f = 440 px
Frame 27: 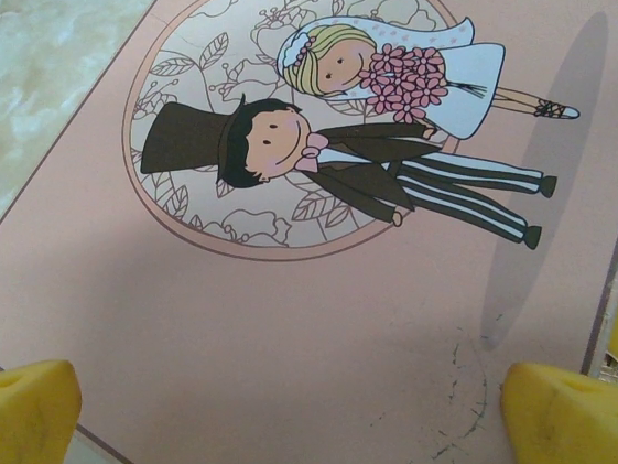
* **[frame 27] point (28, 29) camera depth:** 0.321 m.
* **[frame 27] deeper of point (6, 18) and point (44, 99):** Point (6, 18).
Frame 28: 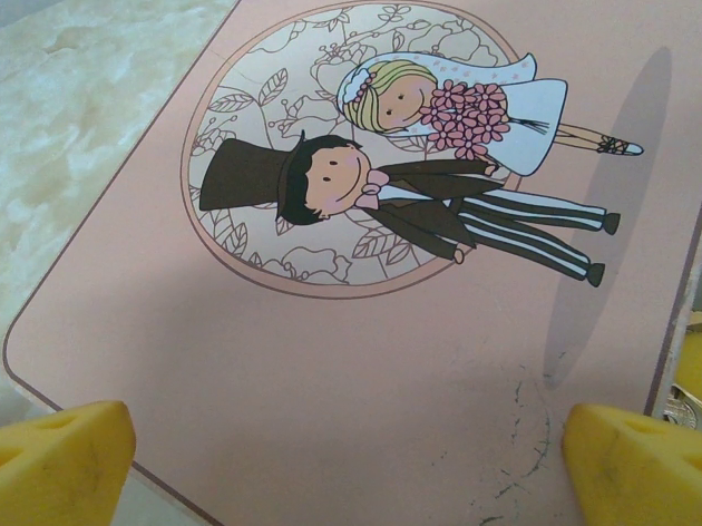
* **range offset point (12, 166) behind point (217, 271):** 0.072 m.
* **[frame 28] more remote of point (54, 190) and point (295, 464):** Point (54, 190).
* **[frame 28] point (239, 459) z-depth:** 0.192 m.
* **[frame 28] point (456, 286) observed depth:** 0.198 m.
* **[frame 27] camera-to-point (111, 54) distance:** 0.290 m.
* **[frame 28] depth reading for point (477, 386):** 0.180 m.
